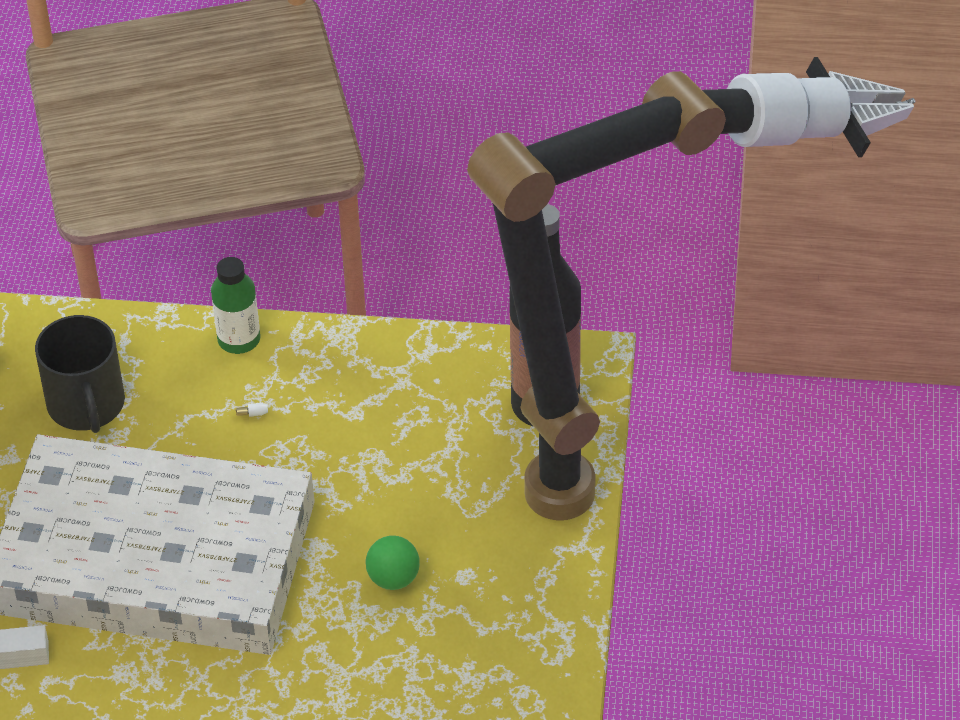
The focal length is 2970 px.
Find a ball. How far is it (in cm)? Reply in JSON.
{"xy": [392, 562], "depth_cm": 307.7}
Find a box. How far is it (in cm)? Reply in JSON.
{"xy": [153, 543], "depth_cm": 309.6}
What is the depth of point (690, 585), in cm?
427.9
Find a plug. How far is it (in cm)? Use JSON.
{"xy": [252, 410], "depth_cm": 326.4}
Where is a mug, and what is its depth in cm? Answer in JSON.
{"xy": [80, 372], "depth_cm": 331.5}
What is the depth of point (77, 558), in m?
3.085
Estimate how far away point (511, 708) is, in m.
3.018
